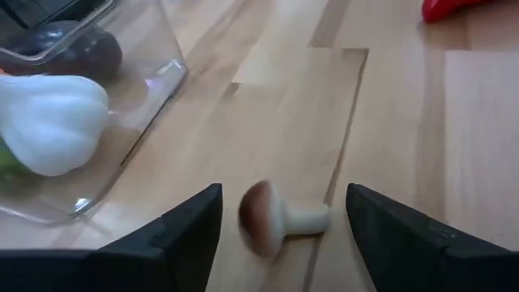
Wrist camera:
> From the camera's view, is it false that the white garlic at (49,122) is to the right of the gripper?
yes
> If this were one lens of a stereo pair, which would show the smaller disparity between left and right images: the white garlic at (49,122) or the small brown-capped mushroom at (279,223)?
the white garlic
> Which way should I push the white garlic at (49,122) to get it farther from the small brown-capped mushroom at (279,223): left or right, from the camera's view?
left
